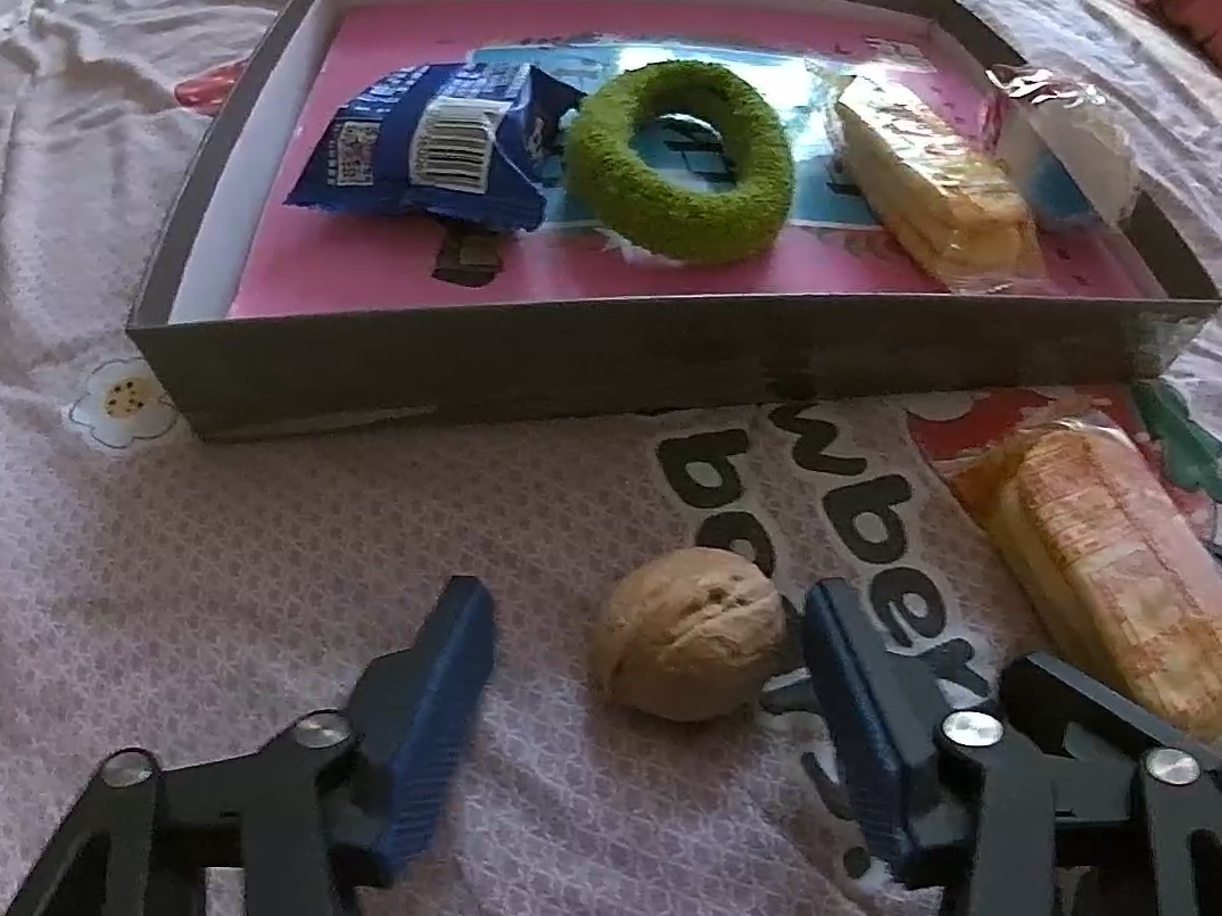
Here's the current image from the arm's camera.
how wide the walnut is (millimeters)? ~32 mm
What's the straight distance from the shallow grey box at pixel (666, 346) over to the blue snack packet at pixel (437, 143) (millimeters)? ~82 mm
